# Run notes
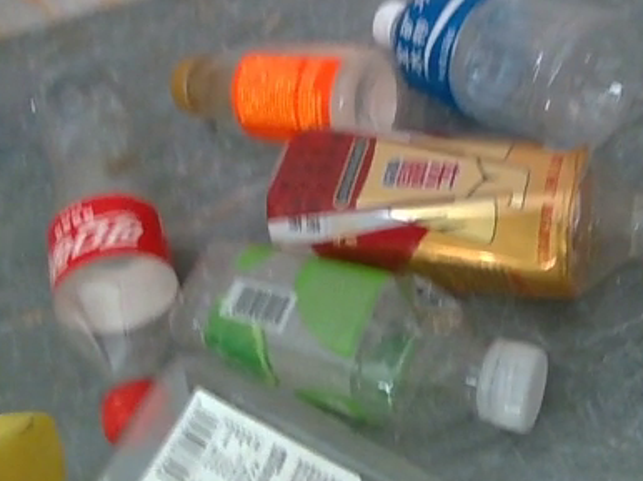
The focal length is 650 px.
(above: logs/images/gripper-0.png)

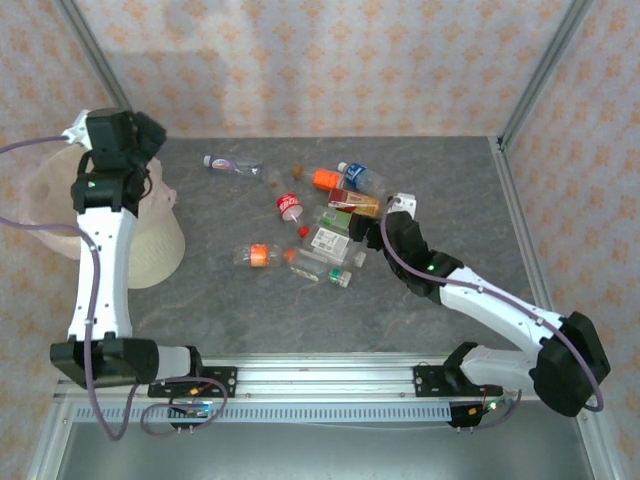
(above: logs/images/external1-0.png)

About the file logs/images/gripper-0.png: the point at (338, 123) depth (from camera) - 32.7 cm.
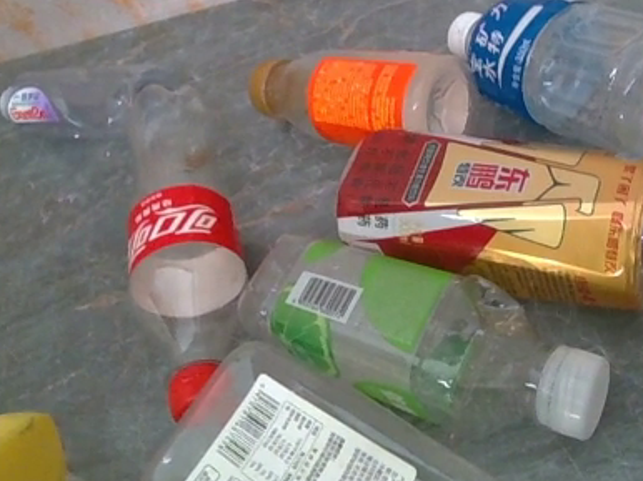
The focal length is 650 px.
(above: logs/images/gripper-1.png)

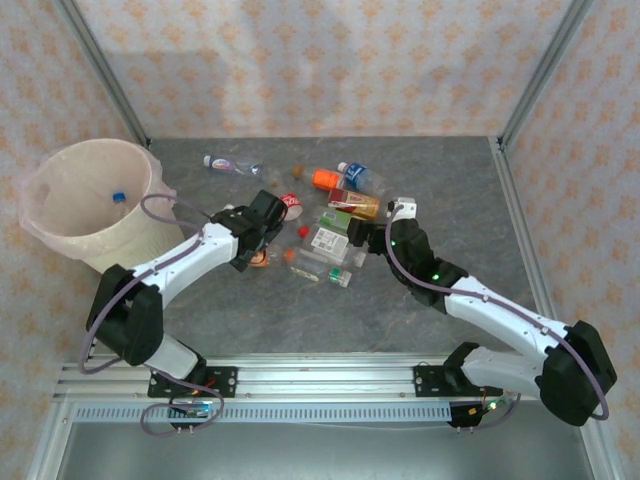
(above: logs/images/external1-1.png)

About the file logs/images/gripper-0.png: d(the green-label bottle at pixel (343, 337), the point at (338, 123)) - 11.9 cm.
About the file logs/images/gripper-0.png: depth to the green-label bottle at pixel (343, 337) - 25.6 cm.
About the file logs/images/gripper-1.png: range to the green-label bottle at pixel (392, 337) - 26.0 cm.
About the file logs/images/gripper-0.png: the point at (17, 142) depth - 52.5 cm.
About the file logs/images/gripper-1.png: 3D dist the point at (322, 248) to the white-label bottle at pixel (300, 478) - 10.0 cm.
